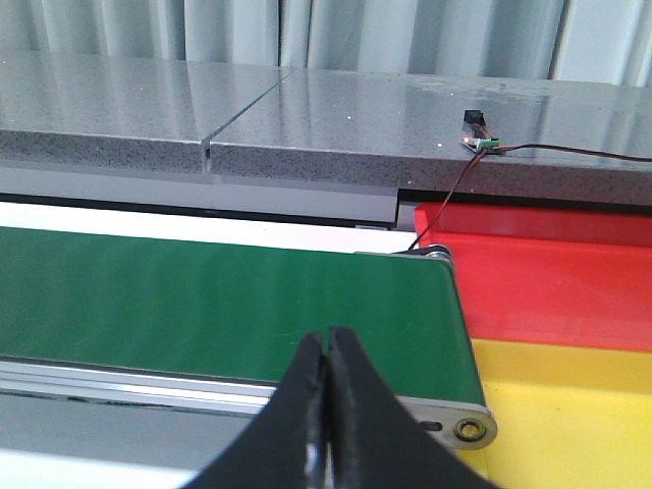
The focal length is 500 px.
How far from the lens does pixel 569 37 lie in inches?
43.86

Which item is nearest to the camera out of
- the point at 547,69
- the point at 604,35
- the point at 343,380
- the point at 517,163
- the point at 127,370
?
the point at 343,380

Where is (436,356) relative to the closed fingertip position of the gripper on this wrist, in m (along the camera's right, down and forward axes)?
(0.063, 0.039, 0.174)

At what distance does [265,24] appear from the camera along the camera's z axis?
1.183 m

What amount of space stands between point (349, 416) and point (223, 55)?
4.256 feet

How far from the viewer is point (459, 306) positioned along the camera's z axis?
33.8 cm

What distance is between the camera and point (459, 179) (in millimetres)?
543

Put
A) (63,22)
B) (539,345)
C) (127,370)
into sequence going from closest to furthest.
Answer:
(127,370) < (539,345) < (63,22)

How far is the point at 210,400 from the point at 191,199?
37.9cm

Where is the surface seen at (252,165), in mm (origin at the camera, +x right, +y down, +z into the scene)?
(-81, -77, 571)

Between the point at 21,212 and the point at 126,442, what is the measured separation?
1.331 feet

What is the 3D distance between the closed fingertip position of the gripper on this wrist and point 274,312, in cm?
20.9

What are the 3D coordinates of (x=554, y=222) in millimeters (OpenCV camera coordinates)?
(261, -12, 568)

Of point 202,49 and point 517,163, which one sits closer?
point 517,163

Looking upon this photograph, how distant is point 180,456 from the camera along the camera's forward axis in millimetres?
307

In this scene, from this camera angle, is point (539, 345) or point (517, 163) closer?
point (539, 345)

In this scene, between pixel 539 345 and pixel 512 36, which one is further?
pixel 512 36

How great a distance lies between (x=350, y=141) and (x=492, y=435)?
40.0 centimetres

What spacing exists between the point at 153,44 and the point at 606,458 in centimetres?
130.1

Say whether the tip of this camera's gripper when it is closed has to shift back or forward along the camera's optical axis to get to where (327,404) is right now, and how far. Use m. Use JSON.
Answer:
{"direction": "back", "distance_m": 0.027}

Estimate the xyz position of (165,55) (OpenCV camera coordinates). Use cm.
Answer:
(-39.3, -44.2, 126.0)

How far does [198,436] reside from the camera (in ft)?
1.052

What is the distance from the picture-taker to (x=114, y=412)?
33.5cm

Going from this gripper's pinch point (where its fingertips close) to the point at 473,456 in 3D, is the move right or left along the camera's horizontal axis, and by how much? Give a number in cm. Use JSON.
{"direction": "right", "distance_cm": 8.1}

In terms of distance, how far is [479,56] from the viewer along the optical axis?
1.189 metres

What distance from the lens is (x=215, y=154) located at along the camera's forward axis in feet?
1.867

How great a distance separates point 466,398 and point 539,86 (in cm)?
93.5
